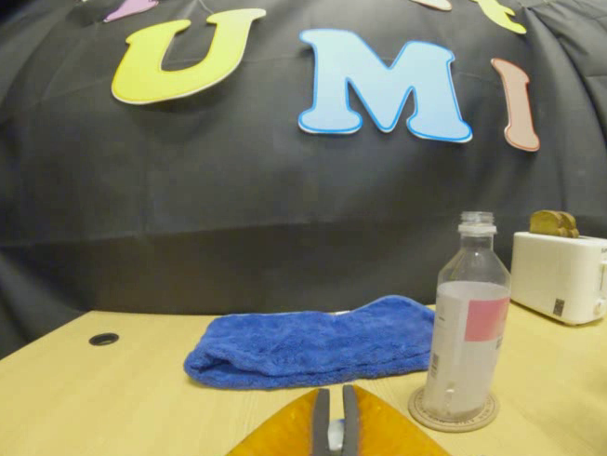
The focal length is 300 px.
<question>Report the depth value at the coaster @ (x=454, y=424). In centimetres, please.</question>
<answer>Approximately 18.7 cm.</answer>
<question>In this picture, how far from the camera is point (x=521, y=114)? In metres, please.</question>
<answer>Approximately 0.583 m.</answer>
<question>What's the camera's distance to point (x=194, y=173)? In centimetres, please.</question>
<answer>Approximately 55.5 cm.</answer>
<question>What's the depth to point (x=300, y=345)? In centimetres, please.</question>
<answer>Approximately 35.6 cm.</answer>
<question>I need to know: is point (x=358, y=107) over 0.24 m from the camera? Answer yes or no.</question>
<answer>Yes.</answer>
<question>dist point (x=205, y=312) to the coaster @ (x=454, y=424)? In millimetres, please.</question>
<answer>Approximately 512 mm.</answer>
